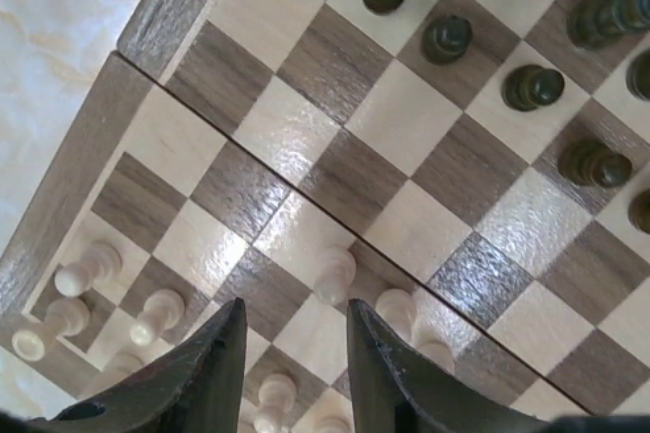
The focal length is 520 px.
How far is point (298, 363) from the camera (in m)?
0.216
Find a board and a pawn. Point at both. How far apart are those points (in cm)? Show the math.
Board: pixel (285, 130), depth: about 19.0 cm
Pawn: pixel (67, 314), depth: about 21.3 cm
Offset in the image plane: about 11.6 cm
Depth offset = 21.3 - 19.0 = 2.3 cm
Total distance = sqrt(offset in the image plane^2 + depth offset^2) = sqrt(11.6^2 + 2.3^2) = 11.8 cm
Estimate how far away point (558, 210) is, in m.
0.186
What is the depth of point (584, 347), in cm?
19.8
